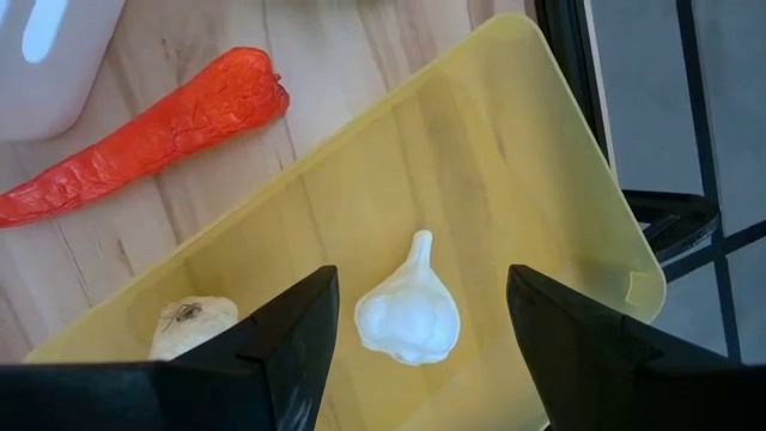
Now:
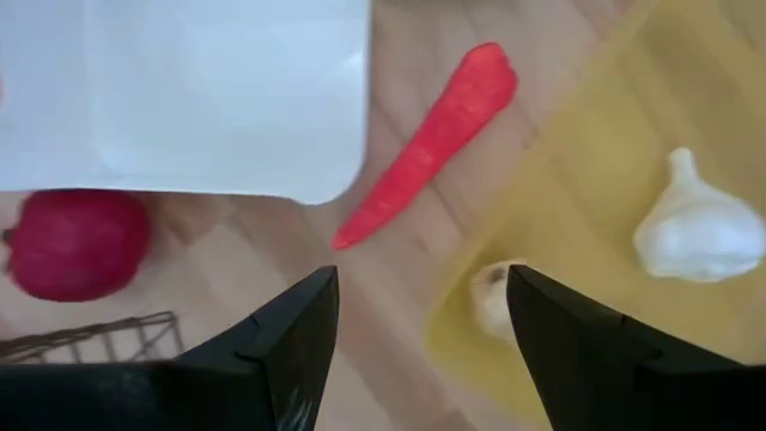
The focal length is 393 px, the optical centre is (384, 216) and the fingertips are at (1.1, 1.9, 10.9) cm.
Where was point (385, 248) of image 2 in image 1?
[63, 240]
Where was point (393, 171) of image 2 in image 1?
[98, 148]
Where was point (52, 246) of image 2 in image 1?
out of view
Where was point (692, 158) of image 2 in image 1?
[430, 243]
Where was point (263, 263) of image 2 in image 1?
out of view
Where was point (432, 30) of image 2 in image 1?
[217, 10]
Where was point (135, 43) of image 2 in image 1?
out of view
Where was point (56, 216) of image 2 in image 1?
out of view
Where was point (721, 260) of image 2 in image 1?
[411, 348]
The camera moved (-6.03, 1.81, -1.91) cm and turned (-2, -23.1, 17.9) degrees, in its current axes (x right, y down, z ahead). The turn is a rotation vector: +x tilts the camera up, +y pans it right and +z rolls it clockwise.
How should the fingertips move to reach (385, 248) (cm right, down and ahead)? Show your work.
Same point in image 1: (63, 240)
Lens distortion: small
Without the rotation = (63, 240) rotated by (2, 23.1, -17.9) degrees = (284, 280)
Shift in x = 284 − 385 = -101 px
Pixels from centre = 284 − 384 = -100 px
Depth = (focal length × move right − pixels from centre × move ahead) ÷ shift = (393 × (-6.03) − (-100) × (-1.91)) ÷ (-101) = (-2369.79 − 191) ÷ (-101) = -2560.79 ÷ (-101) = 25.4 cm
Right of the camera = (x − centre x) × depth ÷ focal length = (385 − 384) × 25.4 ÷ 393 = 0.1 cm
Down from the camera = (y − centre y) × depth ÷ focal length = (248 − 216) × 25.4 ÷ 393 = 2.1 cm
Offset = (right, down, depth) − fingertips = (0.1, 2.1, 25.4) − (1.1, 1.9, 10.9) = (-1.0, 0.2, 14.5) cm
Would the fingertips close on that exact spot? no
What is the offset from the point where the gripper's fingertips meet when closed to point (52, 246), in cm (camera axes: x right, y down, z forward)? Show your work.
Same point in image 1: out of view, so can't triangulate
Estimated depth ≈ 20.3 cm
Right of the camera ≈ -17.4 cm
Down from the camera ≈ 1.5 cm
Offset = (right, down, depth) − fingertips = (-17.4, 1.5, 20.3) − (1.1, 1.9, 10.9) = (-18.5, -0.4, 9.4) cm
Would the fingertips close on that exact spot? no
